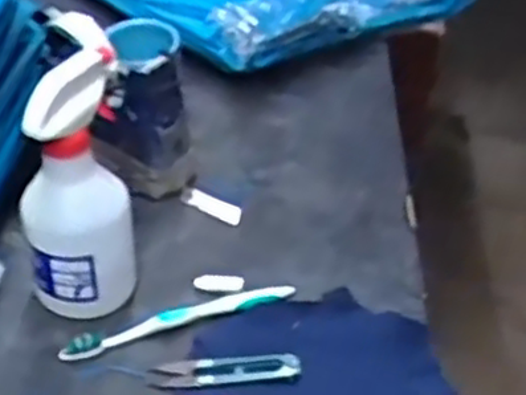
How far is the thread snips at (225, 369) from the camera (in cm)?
59.2
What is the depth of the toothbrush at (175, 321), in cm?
63.0
